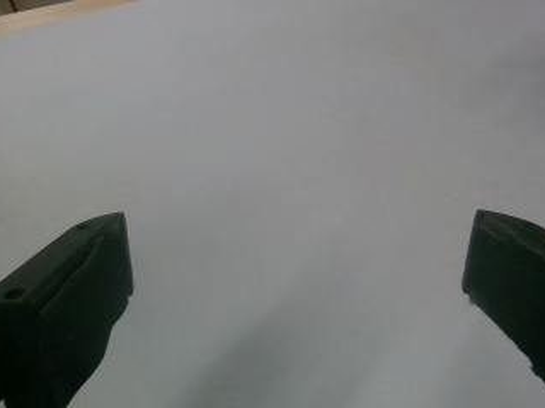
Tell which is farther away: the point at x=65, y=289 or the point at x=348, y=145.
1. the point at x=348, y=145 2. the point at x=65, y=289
1.
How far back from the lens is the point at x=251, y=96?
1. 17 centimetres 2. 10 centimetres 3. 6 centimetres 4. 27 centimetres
4.
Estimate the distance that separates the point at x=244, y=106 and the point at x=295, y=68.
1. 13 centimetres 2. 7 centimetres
2.
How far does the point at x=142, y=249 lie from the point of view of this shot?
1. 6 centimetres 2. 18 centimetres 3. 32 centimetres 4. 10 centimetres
2.
